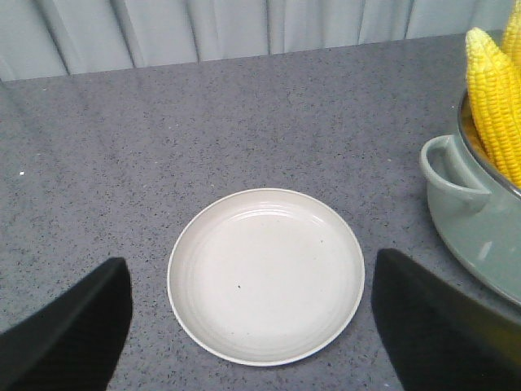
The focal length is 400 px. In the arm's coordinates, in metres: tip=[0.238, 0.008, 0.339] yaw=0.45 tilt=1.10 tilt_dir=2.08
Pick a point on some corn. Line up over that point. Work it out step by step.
Corn: at (492, 73)
Going straight down, the gripper lands: below the image
Gap right in the image ≈ 0.189 m
Gap up in the image ≈ 0.228 m
Image right, in the arm's axes = (cos(yaw), sin(yaw)) = (cos(0.45), sin(0.45)) = (0.900, 0.435)
Image up, in the arm's axes = (-sin(yaw), cos(yaw)) = (-0.435, 0.900)
Move = gap right × image right + gap up × image up = 0.189 × (0.900, 0.435) + 0.228 × (-0.435, 0.900) = (0.071, 0.287) m
Target = tip + move = (0.238, 0.008) + (0.071, 0.287) = (0.309, 0.295) m
Length of the move = √(0.071² + 0.287²) = 0.296 m
Lined up before moving (within 0.02 m)? 0.296 ≥ 0.02, so no
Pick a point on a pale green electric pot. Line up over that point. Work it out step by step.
Pale green electric pot: at (475, 204)
Going straight down, the gripper lands: below the image
Gap right in the image ≈ 0.168 m
Gap up in the image ≈ 0.147 m
Image right, in the arm's axes = (cos(yaw), sin(yaw)) = (cos(0.45), sin(0.45)) = (0.900, 0.435)
Image up, in the arm's axes = (-sin(yaw), cos(yaw)) = (-0.435, 0.900)
Move = gap right × image right + gap up × image up = 0.168 × (0.900, 0.435) + 0.147 × (-0.435, 0.900) = (0.087, 0.205) m
Target = tip + move = (0.238, 0.008) + (0.087, 0.205) = (0.325, 0.213) m
Length of the move = √(0.087² + 0.205²) = 0.223 m
Lined up before moving (within 0.02 m)? 0.223 ≥ 0.02, so no
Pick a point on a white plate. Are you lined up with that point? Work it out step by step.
White plate: at (266, 272)
Going straight down, the gripper lands: below the image
Gap right in the image ≈ -0.010 m
Gap up in the image ≈ 0.143 m
Image right, in the arm's axes = (cos(yaw), sin(yaw)) = (cos(0.45), sin(0.45)) = (0.900, 0.435)
Image up, in the arm's axes = (-sin(yaw), cos(yaw)) = (-0.435, 0.900)
Move = gap right × image right + gap up × image up = -0.010 × (0.900, 0.435) + 0.143 × (-0.435, 0.900) = (-0.071, 0.124) m
Target = tip + move = (0.238, 0.008) + (-0.071, 0.124) = (0.167, 0.132) m
Length of the move = √((-0.071)² + 0.124²) = 0.143 m
Lined up (within 0.02 m)? 0.143 ≥ 0.02, so no
